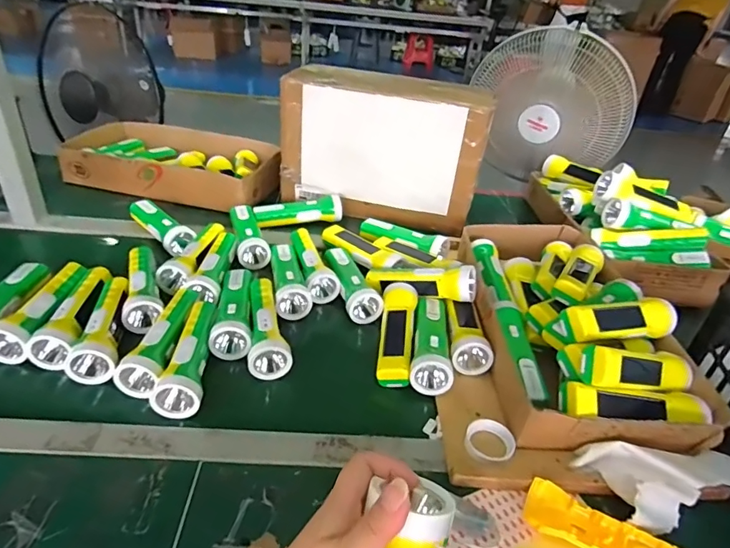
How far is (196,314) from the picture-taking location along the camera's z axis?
63.0cm

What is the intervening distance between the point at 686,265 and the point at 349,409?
1.998 feet

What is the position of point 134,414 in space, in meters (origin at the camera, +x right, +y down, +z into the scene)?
(-0.282, 0.172, 0.573)

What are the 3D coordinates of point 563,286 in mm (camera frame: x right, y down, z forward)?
(275, 17, 652)

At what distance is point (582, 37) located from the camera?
1069mm

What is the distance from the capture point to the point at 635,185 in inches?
33.56

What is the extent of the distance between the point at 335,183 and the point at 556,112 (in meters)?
0.603

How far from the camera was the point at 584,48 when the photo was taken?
108.2 cm

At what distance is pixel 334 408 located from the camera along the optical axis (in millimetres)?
612

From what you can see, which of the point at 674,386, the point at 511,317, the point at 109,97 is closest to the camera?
the point at 674,386

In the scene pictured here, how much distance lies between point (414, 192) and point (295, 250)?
293 millimetres

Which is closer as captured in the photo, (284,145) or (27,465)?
(27,465)

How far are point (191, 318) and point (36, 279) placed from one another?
0.258m

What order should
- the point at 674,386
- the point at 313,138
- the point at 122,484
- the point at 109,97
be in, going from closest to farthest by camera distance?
the point at 122,484, the point at 674,386, the point at 313,138, the point at 109,97

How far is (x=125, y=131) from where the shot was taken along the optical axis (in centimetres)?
114.2

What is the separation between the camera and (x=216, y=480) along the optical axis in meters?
0.474

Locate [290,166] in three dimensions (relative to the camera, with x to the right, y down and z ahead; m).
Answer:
(-0.150, -0.215, 0.942)

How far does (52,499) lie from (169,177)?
632mm

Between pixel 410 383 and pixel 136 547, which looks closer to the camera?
pixel 136 547

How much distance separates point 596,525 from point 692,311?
540mm

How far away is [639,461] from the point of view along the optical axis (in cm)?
48.9

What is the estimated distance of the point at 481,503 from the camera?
480 millimetres

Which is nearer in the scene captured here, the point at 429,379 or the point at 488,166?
the point at 429,379
